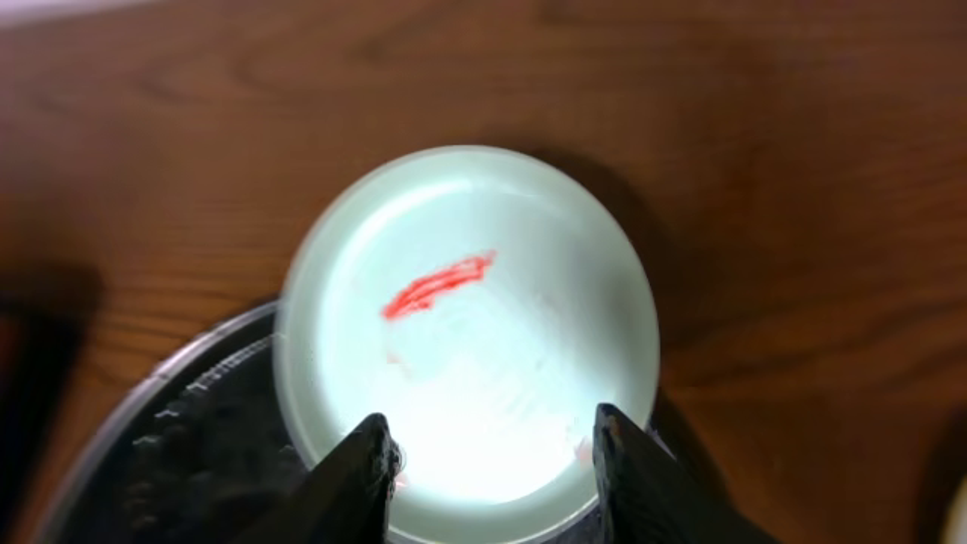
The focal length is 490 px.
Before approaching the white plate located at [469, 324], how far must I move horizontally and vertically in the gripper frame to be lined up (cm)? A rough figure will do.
The gripper should go 1 centimetre left and 6 centimetres down.
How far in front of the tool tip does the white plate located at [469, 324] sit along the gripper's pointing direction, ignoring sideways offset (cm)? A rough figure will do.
14 centimetres ahead.
